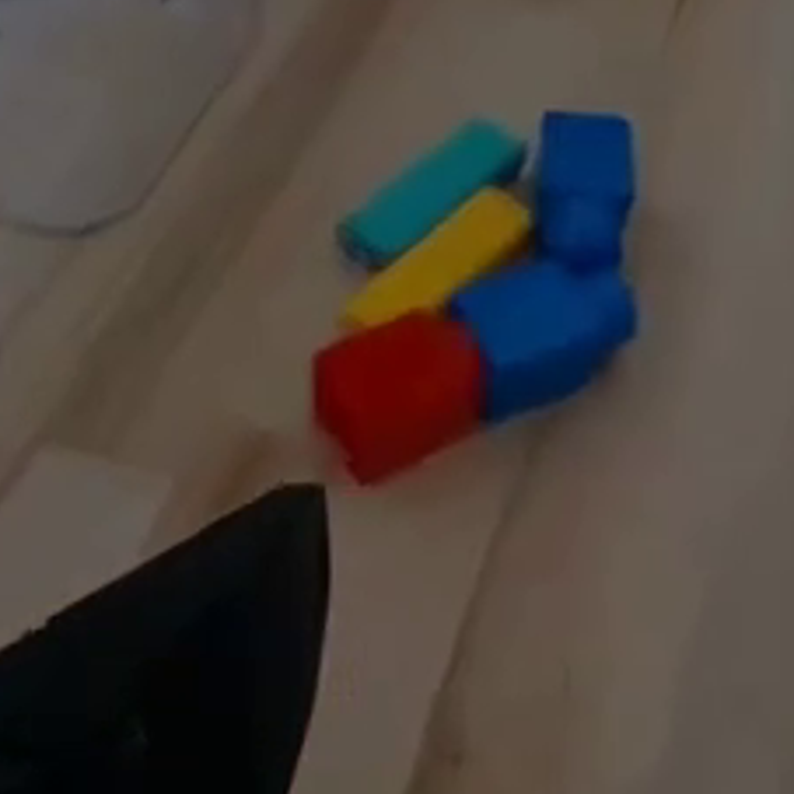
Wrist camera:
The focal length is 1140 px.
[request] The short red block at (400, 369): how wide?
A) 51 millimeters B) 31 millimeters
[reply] A)
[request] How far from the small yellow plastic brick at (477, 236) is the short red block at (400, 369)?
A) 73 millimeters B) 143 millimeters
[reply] A)
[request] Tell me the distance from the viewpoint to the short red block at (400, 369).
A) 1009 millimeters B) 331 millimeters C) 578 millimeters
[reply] B)
